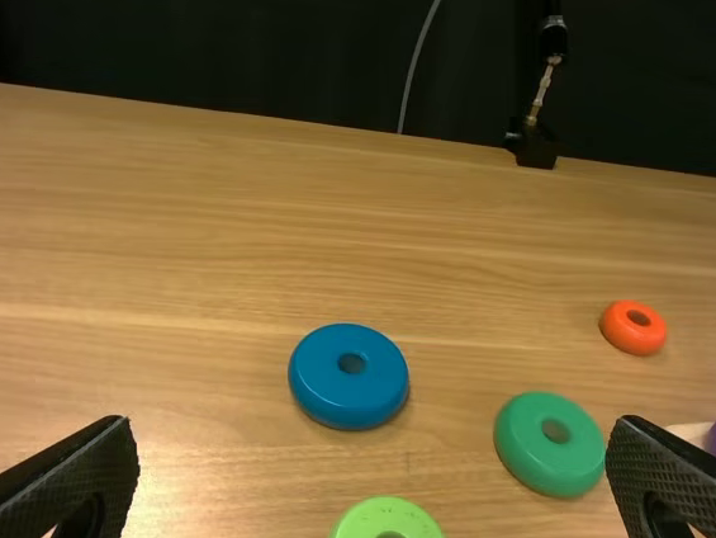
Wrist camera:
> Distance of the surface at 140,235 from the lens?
Approx. 36.5 centimeters.
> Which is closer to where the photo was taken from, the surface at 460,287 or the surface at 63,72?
The surface at 460,287.
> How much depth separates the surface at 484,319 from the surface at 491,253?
Approx. 7.0 centimeters.
